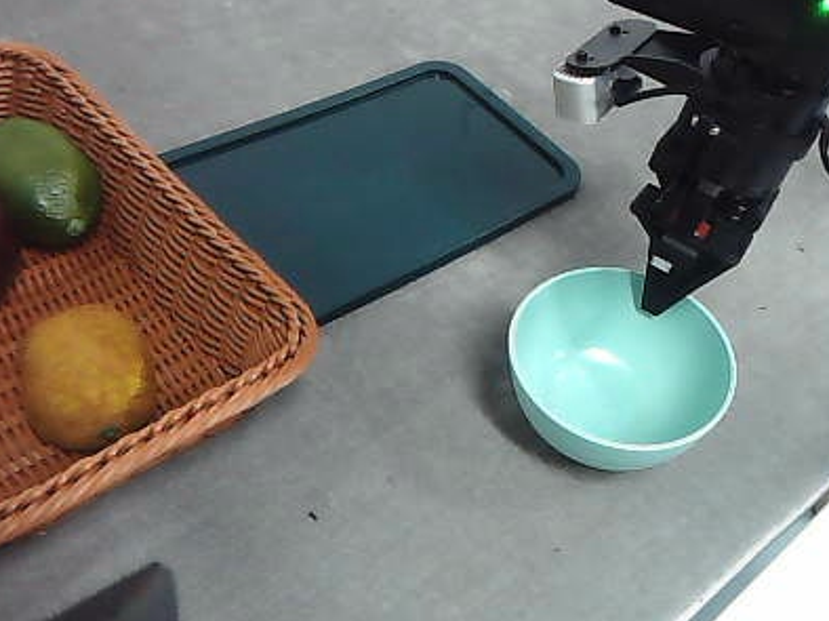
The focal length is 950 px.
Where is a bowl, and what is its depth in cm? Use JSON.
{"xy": [623, 386], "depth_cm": 54.1}
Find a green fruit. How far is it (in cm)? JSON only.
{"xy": [24, 163], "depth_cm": 49.2}
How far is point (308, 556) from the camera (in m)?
0.453
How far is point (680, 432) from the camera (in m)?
0.507
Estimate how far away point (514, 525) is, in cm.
48.5
